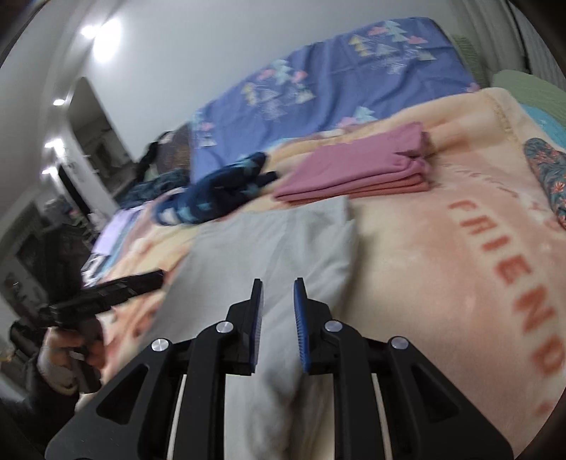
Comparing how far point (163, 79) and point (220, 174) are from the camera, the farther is point (163, 79).
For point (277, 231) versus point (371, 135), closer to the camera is point (277, 231).
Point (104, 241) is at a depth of 0.884 m.
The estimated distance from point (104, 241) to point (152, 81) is 1.210 m.
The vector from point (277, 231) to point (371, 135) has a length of 0.346 m.
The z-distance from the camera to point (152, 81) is 1.146 m.
